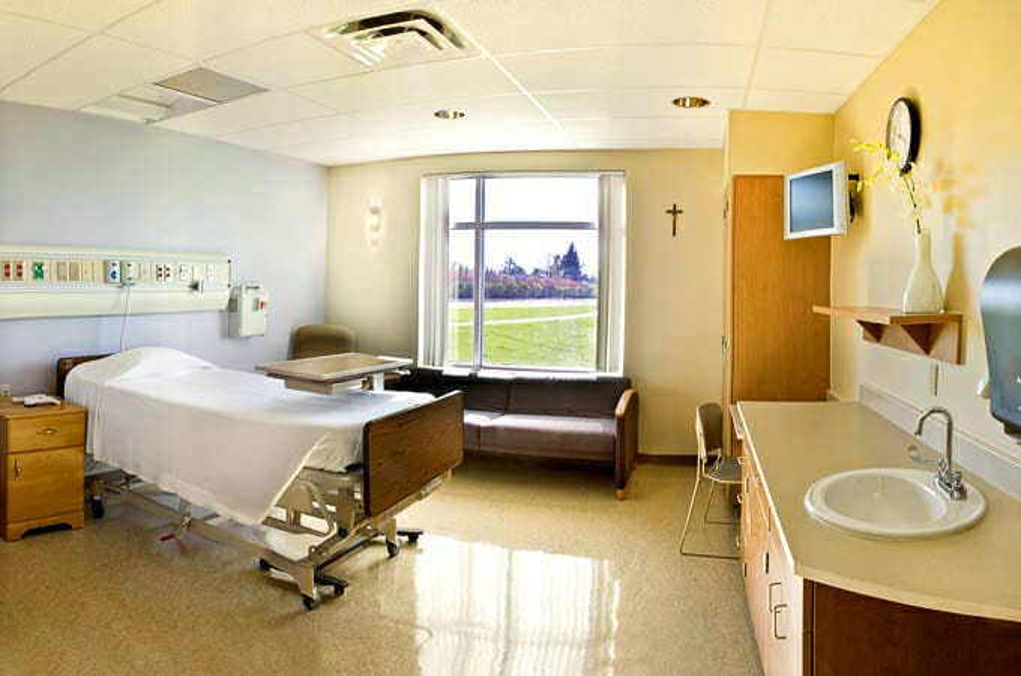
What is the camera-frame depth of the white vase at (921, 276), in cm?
230.1
